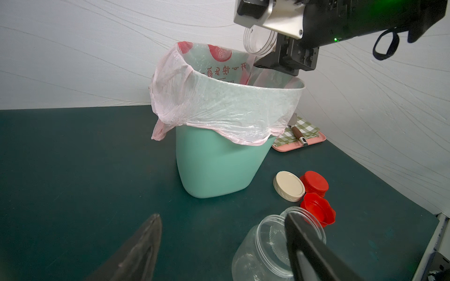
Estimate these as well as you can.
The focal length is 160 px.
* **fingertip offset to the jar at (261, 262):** Right by 2 inches, down by 5 inches and forward by 2 inches.
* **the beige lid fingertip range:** 15 inches.
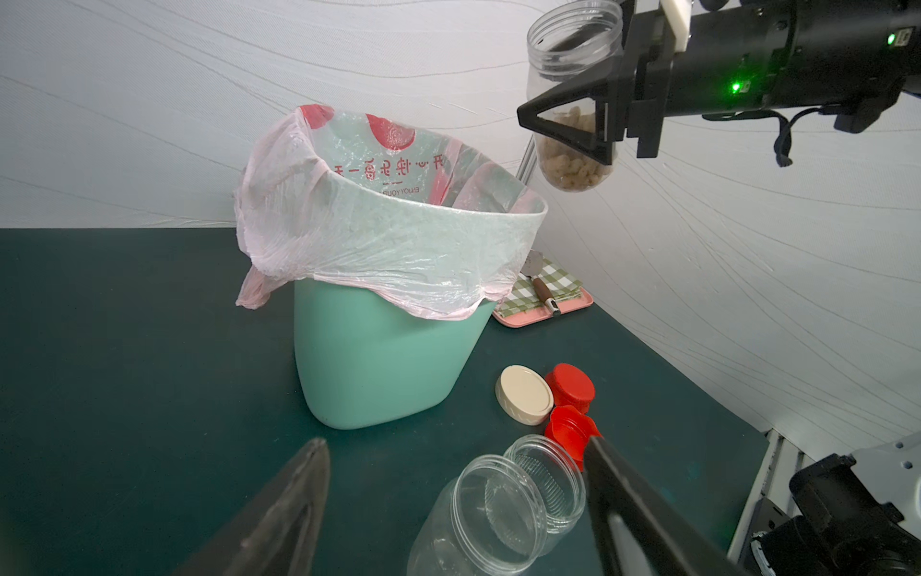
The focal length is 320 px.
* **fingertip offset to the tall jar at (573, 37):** Right by 3 inches, up by 5 inches and forward by 7 inches.
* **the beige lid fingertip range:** 15 inches.
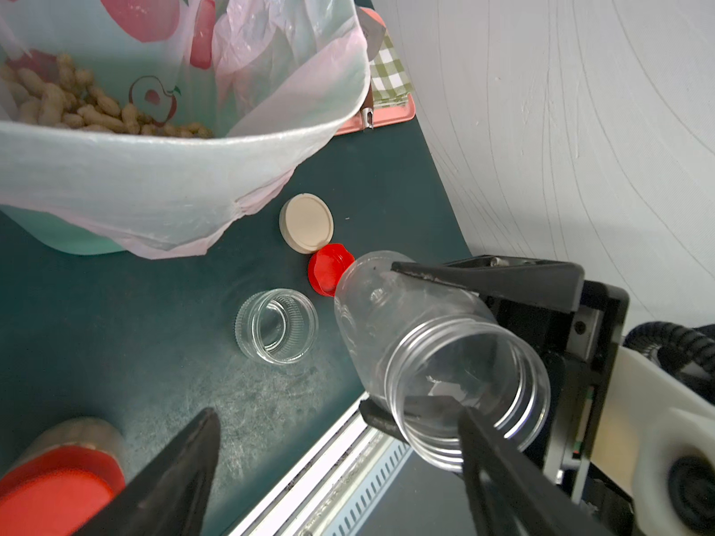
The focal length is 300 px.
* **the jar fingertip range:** 2 inches.
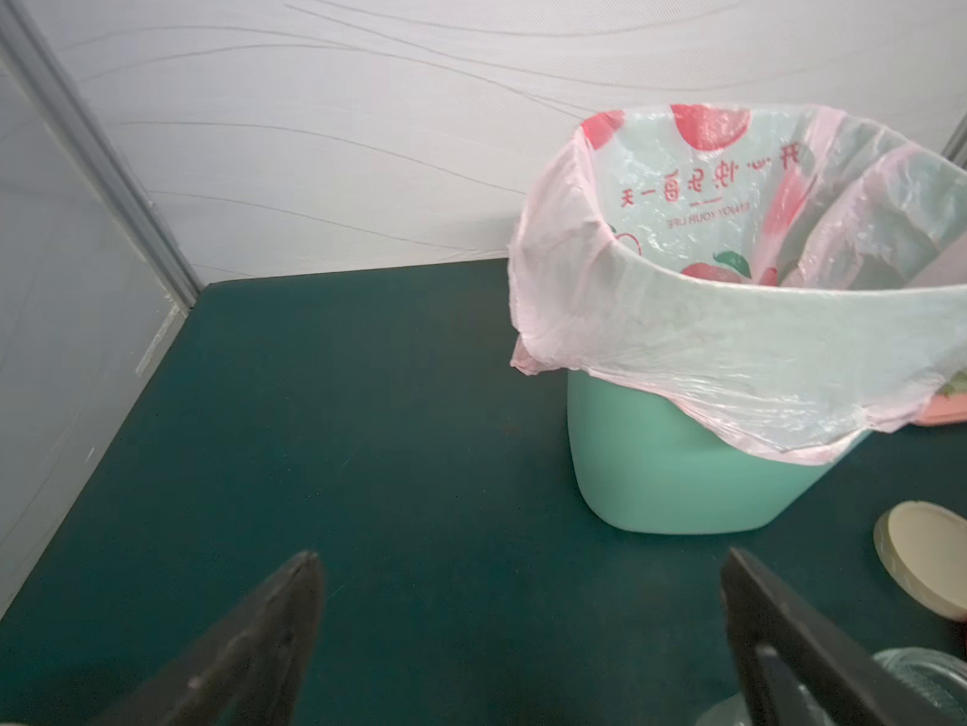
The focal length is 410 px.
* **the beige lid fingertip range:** 16 inches.
